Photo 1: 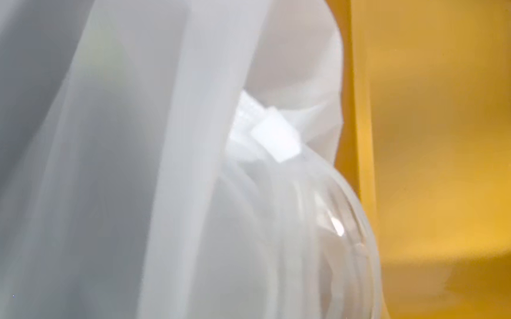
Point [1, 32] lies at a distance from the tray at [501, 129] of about 34.0 cm.
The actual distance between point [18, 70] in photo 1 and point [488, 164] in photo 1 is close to 31.9 cm.
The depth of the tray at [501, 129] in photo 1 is 32.6 cm.
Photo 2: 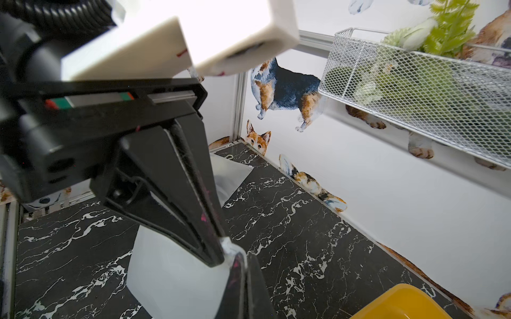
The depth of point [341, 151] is 54.0 cm.
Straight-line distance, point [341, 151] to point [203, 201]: 54.4 cm.
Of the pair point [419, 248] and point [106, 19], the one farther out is point [419, 248].
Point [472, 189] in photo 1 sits 31.0 cm from the camera.
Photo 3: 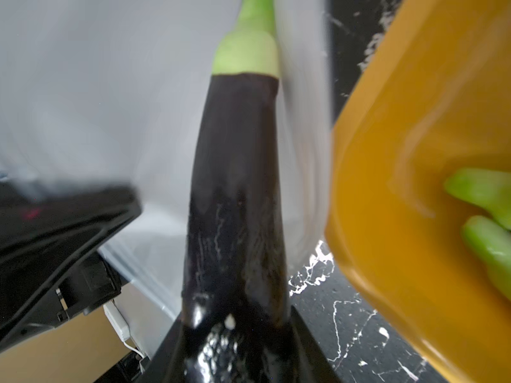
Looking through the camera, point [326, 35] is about 13.9 cm away.
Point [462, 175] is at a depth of 10.9 cm.
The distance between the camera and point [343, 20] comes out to 13.2 cm.
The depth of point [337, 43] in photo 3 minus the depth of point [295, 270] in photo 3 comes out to -6.6 cm.
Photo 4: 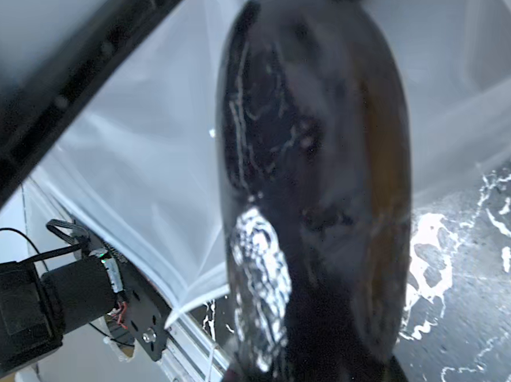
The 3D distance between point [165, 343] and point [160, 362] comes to 3.2 cm.
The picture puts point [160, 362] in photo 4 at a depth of 44.9 cm.
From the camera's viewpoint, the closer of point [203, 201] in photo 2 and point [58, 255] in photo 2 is point [203, 201] in photo 2.
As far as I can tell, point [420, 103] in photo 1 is 29.6 cm from the camera.
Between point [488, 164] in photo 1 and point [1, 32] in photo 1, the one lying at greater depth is point [488, 164] in photo 1.
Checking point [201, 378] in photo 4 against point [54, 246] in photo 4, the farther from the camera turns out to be point [54, 246] in photo 4.
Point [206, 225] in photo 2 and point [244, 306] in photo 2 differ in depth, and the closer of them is point [244, 306] in photo 2.
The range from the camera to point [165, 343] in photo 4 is 43.0 cm.
